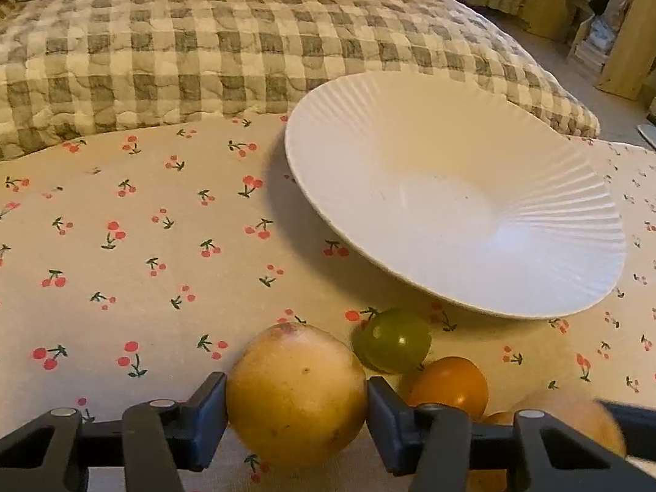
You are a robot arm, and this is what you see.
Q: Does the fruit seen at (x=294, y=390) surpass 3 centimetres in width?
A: Yes
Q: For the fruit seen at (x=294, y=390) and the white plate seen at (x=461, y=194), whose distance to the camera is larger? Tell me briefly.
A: The white plate lies farther out.
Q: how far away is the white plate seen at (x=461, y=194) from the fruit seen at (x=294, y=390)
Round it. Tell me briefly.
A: approx 20 centimetres
